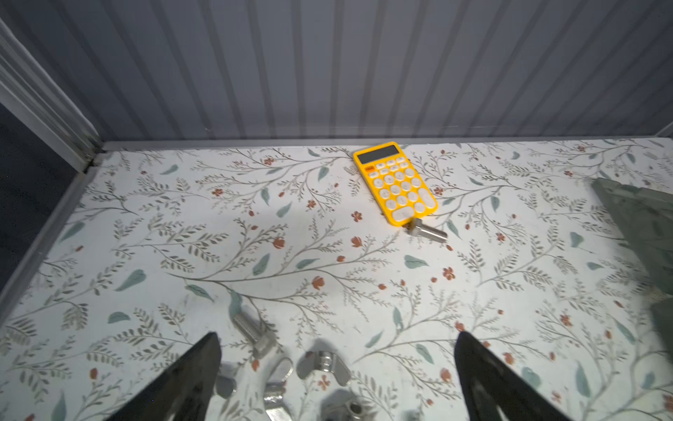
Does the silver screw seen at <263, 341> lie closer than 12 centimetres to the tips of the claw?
No.
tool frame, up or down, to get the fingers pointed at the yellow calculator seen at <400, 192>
Down.
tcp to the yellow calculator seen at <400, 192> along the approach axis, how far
27.6 centimetres.
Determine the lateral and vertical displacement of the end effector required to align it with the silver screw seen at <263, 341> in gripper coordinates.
7.3 centimetres to the left and 13.0 centimetres down.
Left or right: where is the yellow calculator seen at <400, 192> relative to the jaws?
Right.
